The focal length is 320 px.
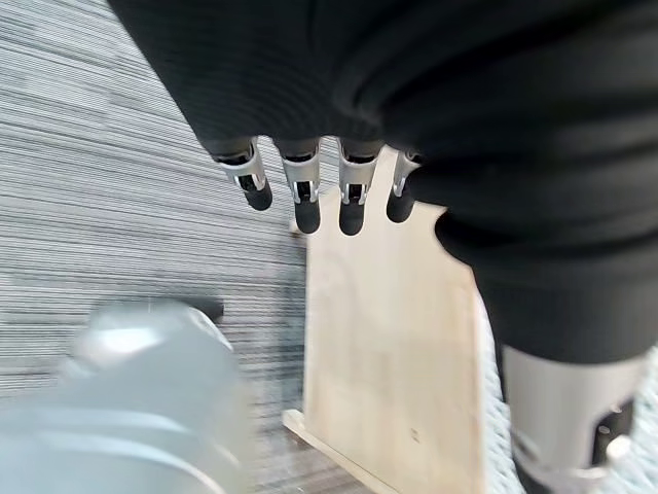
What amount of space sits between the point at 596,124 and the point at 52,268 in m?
0.67

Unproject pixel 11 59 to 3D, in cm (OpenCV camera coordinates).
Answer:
(-52.5, -33.2, 50.8)

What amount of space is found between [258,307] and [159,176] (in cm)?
29.6

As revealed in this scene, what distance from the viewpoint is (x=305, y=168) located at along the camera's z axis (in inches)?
5.28

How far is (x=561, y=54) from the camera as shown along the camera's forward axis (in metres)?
0.04

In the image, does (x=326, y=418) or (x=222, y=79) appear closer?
(x=222, y=79)

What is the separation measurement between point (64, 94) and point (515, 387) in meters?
0.74

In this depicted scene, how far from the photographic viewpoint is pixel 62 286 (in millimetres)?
507

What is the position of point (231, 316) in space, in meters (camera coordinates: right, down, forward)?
(-0.196, 0.096, 0.600)

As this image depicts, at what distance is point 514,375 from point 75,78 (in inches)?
29.56

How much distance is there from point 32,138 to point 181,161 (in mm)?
217

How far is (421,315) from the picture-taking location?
34.7cm

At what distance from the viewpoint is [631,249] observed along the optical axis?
0.05 m

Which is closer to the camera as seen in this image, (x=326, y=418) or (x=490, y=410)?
(x=490, y=410)

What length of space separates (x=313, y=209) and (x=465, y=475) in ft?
0.89

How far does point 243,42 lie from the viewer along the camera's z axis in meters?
0.06

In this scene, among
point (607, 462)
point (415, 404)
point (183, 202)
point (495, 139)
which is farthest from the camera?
point (183, 202)

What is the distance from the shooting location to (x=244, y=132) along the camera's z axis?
80mm

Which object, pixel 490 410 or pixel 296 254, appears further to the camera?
pixel 296 254

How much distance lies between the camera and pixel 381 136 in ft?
0.22

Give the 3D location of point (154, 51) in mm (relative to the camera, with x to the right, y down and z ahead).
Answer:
(-34, -40, 60)

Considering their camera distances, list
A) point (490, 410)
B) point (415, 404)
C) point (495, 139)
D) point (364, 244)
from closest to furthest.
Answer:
point (495, 139) < point (490, 410) < point (415, 404) < point (364, 244)

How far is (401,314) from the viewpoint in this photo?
0.38 meters
